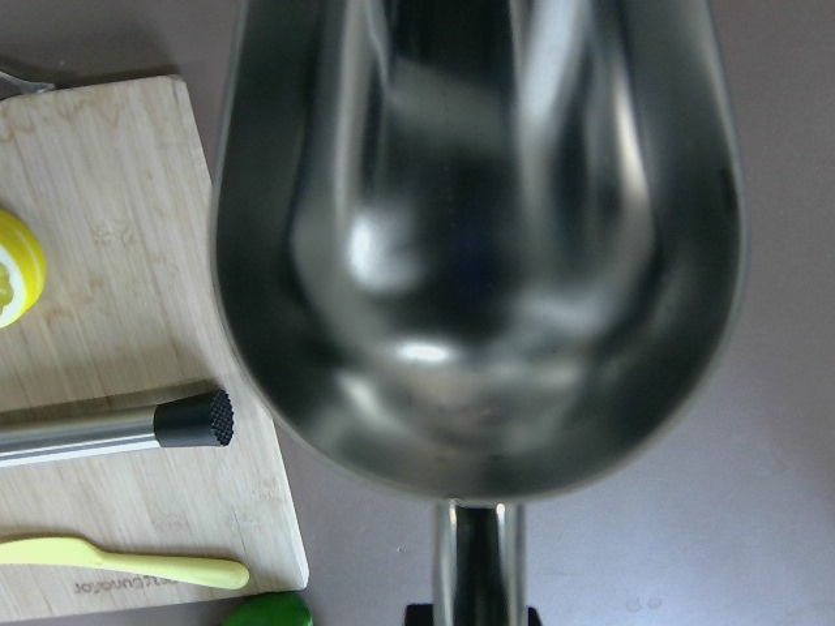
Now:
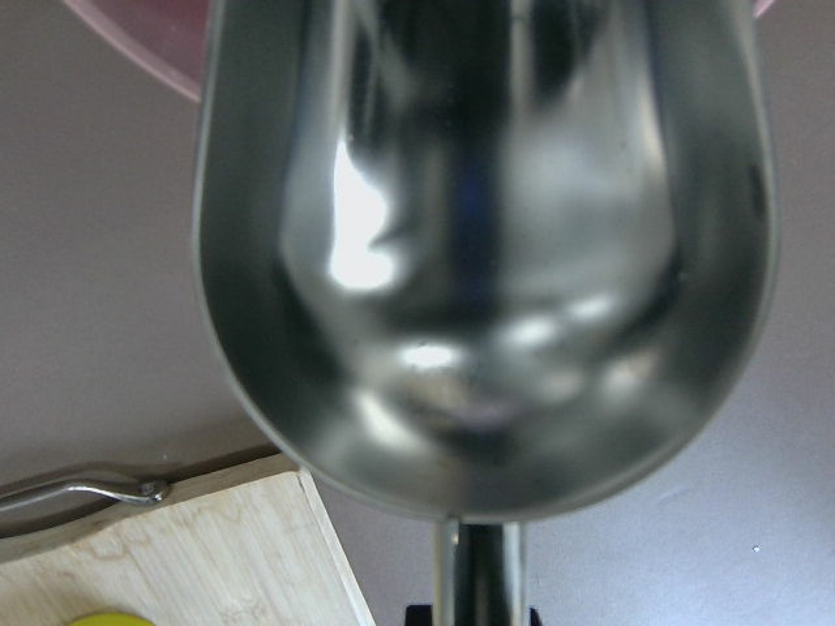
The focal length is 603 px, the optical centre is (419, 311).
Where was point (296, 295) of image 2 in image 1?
moved
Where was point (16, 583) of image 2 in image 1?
out of view
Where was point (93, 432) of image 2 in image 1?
[1, 20]
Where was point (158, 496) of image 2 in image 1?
[47, 86]
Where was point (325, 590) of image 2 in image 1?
[191, 227]
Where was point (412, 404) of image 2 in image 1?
moved
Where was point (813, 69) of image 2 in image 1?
out of view
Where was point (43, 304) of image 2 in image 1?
out of view
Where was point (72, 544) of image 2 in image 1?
out of view
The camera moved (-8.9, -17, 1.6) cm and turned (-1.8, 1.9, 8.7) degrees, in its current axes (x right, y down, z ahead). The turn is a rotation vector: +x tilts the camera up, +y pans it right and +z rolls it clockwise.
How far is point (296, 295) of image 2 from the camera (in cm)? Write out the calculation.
Match in image 1: it moved, so can't triangulate
Depth by eye ≈ 13.4 cm
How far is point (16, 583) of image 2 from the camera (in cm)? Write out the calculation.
Match in image 1: out of view, so can't triangulate
Depth by eye ≈ 26.8 cm
